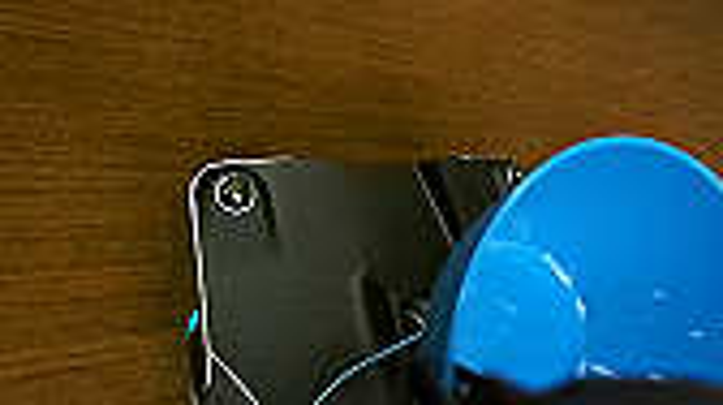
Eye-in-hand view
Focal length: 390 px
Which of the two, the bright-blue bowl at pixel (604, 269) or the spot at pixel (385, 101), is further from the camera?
spot at pixel (385, 101)
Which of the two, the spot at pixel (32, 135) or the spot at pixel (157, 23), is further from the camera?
spot at pixel (157, 23)
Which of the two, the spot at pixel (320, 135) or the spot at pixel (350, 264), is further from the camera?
spot at pixel (320, 135)
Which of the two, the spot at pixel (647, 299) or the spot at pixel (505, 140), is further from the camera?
spot at pixel (505, 140)
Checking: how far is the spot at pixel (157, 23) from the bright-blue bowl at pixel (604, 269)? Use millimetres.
987
